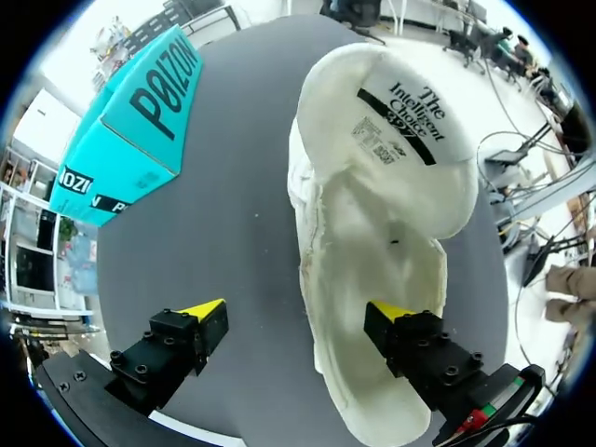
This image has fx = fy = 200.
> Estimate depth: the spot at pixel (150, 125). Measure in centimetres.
Roughly 17.6 centimetres.
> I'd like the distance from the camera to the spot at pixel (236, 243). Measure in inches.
Roughly 8.0 inches.
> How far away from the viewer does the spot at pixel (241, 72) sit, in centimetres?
Roughly 28.3 centimetres.
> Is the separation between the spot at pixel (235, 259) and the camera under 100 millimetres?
No.
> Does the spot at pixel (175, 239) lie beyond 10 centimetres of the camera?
Yes.
